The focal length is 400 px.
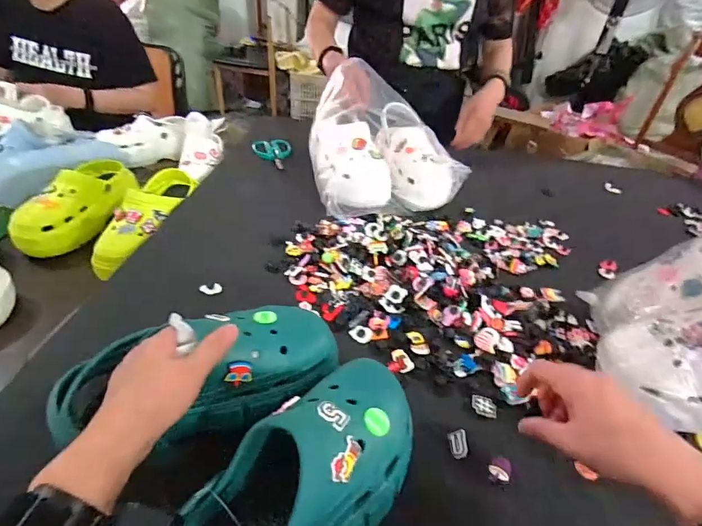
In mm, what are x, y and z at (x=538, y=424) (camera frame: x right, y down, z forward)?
(168, 145, 357)

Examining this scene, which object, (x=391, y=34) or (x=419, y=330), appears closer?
(x=419, y=330)

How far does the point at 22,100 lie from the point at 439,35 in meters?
1.05

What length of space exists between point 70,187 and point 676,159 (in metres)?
2.34

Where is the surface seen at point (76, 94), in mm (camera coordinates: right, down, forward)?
(-782, -480, 1134)

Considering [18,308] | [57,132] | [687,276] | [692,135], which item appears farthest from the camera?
[692,135]

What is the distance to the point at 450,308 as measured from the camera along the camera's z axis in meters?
0.55

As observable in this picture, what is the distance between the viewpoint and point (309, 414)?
0.31 meters

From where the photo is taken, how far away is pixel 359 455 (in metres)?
0.31

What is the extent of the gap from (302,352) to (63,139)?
2.833ft

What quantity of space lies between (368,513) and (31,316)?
0.61m

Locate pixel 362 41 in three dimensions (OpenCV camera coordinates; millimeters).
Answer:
(28, -544, 975)

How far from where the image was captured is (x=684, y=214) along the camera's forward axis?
0.83m

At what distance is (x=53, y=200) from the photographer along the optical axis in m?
0.71

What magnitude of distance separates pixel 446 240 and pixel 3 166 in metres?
0.89

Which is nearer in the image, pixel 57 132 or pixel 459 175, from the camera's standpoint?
pixel 459 175

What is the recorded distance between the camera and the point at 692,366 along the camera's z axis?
1.270 feet

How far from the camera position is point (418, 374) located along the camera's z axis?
48.2 centimetres

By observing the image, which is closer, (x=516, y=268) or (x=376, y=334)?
(x=376, y=334)

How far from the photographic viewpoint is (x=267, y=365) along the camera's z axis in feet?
1.23

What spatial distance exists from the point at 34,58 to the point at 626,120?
2778 mm

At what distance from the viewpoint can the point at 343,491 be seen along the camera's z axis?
293 mm

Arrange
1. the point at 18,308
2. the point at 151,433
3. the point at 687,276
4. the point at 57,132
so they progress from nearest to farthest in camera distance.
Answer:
the point at 151,433
the point at 687,276
the point at 18,308
the point at 57,132
